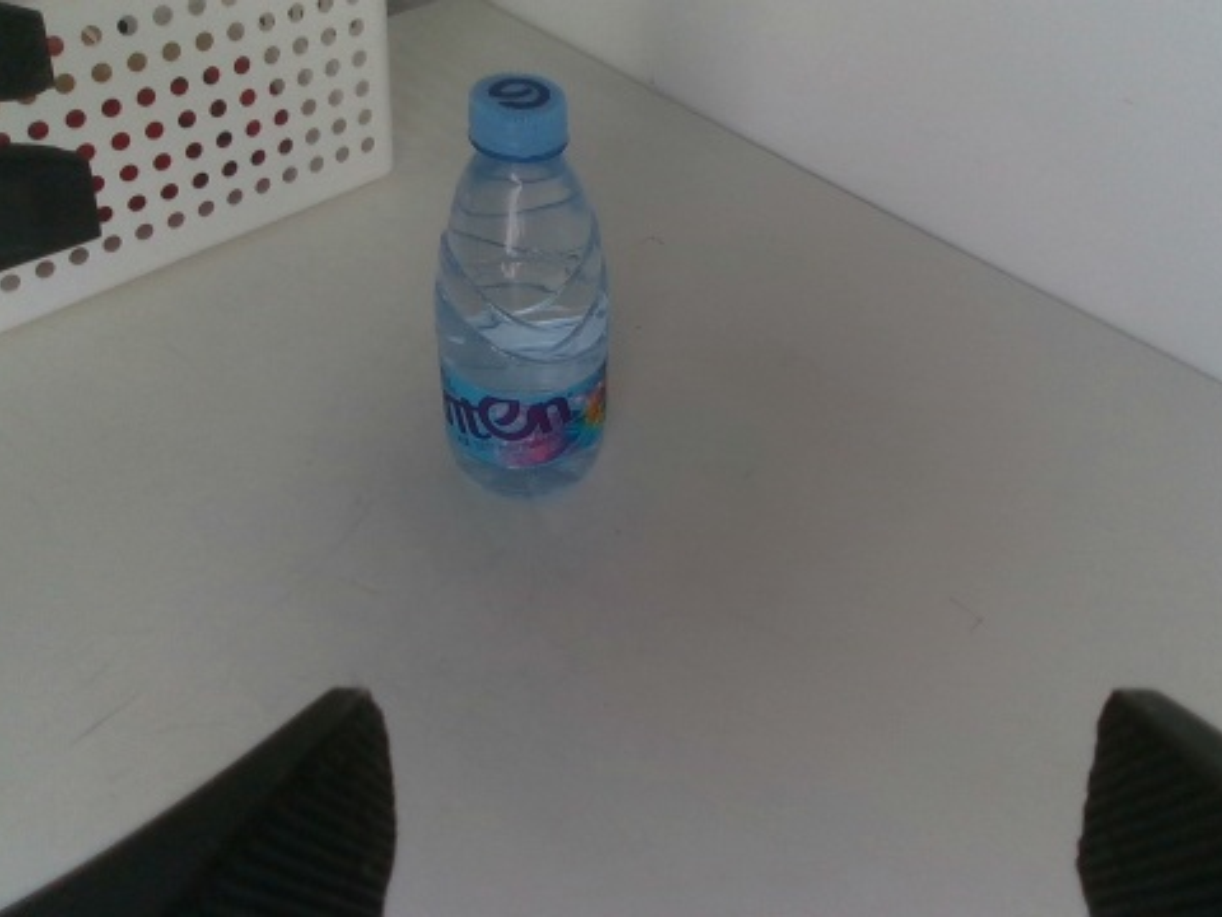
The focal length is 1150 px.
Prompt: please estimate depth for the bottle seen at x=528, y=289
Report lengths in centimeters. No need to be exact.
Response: about 40 centimeters

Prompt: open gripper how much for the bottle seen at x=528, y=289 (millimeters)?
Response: about 62 millimeters

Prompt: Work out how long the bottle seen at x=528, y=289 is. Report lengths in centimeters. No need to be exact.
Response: about 16 centimeters

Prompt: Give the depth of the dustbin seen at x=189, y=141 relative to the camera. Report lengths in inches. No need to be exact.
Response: about 21 inches

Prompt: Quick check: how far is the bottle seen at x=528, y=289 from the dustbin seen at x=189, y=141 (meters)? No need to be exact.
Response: about 0.22 meters

